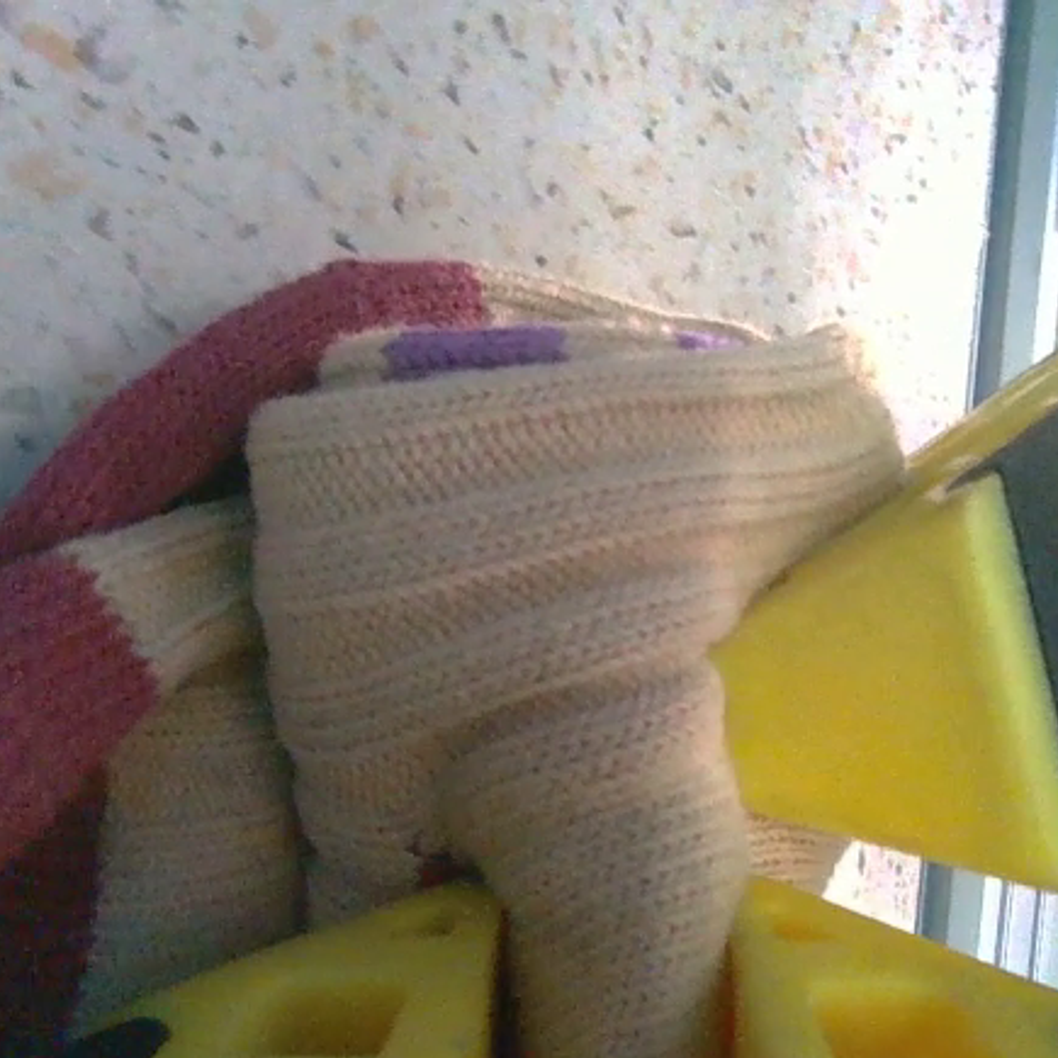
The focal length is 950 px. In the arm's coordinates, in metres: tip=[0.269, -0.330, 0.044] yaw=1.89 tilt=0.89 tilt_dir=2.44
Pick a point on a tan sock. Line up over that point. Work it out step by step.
Tan sock: pixel (553, 609)
Going straight down, the gripper lands at: (419, 852)
Gap right in the picture ≈ -0.015 m (measured parallel to the ground, though from here the point appears right of the landing spot)
Gap up in the picture ≈ 0.032 m
Picture right, in the arm's axes = (cos(yaw), sin(yaw)) = (cos(1.89), sin(1.89)) = (-0.314, 0.949)
Picture up, in the arm's axes = (-sin(yaw), cos(yaw)) = (-0.949, -0.314)
Move = gap right × picture right + gap up × picture up = -0.015 × (-0.314, 0.949) + 0.032 × (-0.949, -0.314) = (-0.026, -0.024) m
New position = tip + move = (0.269, -0.330) + (-0.026, -0.024) = (0.243, -0.354) m
Distance to move = √((-0.026)² + (-0.024)²) = 0.035 m
Lined up to begin with (within 0.02 m)? 0.035 ≥ 0.02, so no
